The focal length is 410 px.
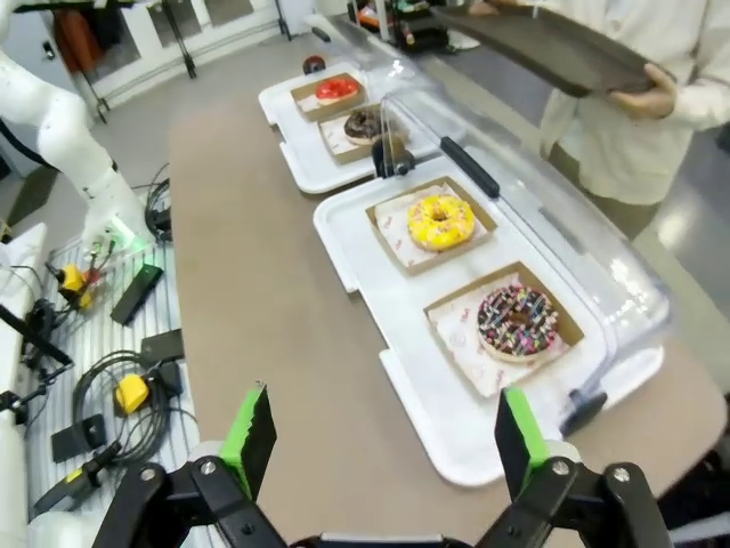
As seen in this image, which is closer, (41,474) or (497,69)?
(41,474)

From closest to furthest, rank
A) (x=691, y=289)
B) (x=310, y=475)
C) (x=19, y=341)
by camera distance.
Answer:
(x=310, y=475) < (x=19, y=341) < (x=691, y=289)

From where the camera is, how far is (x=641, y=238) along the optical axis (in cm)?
149.0

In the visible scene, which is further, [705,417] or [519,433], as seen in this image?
[705,417]

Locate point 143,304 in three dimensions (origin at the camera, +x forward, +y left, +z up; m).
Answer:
(0.804, 0.480, -0.044)

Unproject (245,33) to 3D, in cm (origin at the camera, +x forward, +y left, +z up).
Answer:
(351.0, 120.4, 250.4)

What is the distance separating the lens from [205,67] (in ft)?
11.272

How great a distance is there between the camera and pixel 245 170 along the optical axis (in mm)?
761

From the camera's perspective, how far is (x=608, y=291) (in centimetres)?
29.0

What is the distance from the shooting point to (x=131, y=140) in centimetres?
281.2

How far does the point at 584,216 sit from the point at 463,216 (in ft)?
0.722

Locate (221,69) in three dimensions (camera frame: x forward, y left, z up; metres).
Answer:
(3.324, 1.334, 1.985)

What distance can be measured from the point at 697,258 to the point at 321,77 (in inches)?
65.80

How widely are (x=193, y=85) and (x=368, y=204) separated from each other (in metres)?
3.453

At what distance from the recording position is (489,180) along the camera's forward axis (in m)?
0.346

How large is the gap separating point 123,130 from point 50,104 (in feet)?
9.518

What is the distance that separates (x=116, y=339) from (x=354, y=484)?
0.624m

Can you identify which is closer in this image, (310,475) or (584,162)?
(310,475)

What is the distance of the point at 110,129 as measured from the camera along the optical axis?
308.6cm

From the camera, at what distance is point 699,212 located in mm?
1525

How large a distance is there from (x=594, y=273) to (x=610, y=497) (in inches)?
10.35

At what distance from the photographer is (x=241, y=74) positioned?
3.131 m

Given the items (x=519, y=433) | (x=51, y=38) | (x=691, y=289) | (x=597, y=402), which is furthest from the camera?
(x=51, y=38)
